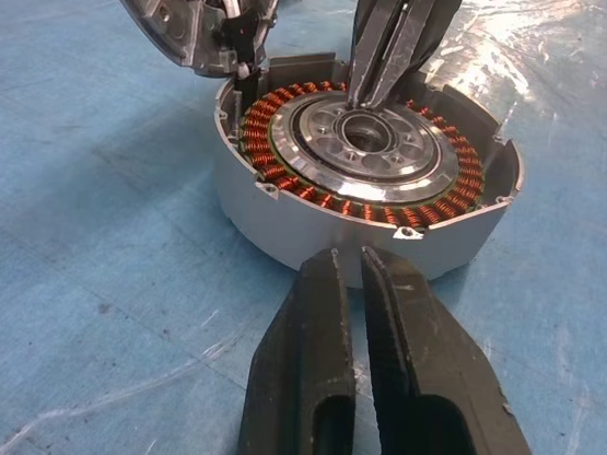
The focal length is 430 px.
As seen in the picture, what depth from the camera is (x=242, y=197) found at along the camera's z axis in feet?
0.350

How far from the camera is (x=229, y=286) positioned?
0.371 feet

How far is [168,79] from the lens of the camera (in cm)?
17.7

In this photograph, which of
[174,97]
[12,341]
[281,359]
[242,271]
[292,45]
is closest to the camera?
[281,359]

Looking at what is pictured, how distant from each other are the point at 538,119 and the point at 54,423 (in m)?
0.227

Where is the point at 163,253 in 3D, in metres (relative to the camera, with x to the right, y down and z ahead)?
(-0.038, 0.007, 0.116)

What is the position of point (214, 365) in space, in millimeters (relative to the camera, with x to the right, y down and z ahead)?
(-20, 31, 97)

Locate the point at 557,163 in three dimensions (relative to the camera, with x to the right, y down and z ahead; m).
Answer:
(0.109, -0.028, 0.185)

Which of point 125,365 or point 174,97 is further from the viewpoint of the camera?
point 174,97

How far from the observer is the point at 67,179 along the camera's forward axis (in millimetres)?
129

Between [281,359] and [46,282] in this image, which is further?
[46,282]

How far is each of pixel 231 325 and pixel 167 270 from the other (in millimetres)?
23

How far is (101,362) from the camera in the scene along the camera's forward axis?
9.4 centimetres

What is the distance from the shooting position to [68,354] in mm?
94

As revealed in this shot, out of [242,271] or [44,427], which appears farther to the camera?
[242,271]

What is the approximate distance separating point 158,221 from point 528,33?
0.306 metres

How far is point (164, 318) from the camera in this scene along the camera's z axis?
10.3 centimetres

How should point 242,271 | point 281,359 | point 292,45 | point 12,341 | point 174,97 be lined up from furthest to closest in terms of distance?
point 292,45 → point 174,97 → point 242,271 → point 12,341 → point 281,359

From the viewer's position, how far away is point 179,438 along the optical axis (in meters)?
0.086

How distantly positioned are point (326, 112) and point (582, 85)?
0.206 metres

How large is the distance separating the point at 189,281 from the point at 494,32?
28.3 centimetres

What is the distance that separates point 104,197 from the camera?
0.126 m

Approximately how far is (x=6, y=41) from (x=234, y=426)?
0.186 m
